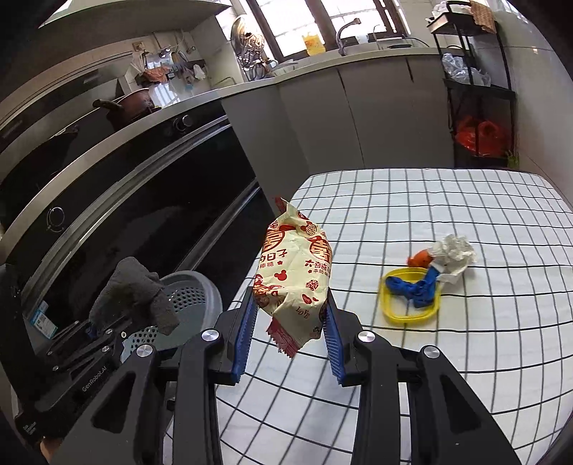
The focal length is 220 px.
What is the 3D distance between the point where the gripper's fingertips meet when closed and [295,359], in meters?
0.139

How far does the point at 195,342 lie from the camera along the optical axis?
0.071 metres

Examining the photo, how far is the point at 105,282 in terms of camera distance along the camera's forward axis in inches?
15.27

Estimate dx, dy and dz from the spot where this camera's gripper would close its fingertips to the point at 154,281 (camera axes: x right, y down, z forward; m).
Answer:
(-0.128, -0.002, 0.051)

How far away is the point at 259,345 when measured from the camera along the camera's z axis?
259 millimetres

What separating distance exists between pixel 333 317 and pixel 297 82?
123.8cm

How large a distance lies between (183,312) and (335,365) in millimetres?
478

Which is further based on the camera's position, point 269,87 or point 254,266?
point 269,87

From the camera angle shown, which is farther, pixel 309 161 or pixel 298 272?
pixel 309 161

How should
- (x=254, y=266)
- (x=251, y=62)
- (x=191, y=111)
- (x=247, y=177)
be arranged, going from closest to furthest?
1. (x=254, y=266)
2. (x=191, y=111)
3. (x=247, y=177)
4. (x=251, y=62)

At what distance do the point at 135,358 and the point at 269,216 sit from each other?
93.7 centimetres

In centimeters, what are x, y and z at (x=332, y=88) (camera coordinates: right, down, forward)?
(22.9, -80.4, 90.7)

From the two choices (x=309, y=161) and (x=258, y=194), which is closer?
(x=258, y=194)

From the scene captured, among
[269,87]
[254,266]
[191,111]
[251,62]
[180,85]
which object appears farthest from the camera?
[251,62]

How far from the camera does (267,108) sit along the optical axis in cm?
93.5

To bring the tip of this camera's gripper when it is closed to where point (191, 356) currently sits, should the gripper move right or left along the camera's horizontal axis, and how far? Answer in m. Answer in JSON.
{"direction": "left", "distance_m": 0.034}

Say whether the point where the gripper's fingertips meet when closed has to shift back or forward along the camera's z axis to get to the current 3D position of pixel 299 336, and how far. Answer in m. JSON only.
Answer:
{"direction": "back", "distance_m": 0.024}

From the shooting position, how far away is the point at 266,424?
0.176 metres

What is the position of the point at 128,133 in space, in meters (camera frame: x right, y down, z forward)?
(-0.399, -0.280, 0.393)

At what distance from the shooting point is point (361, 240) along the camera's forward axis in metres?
0.337

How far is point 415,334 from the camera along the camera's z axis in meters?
0.195

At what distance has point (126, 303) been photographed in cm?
15.4

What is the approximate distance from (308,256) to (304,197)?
1.325ft

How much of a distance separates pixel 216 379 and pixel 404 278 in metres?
0.245

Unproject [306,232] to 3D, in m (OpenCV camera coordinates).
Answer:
(0.012, -0.008, 0.142)

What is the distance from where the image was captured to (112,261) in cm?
40.7

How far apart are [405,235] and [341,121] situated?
0.973 metres
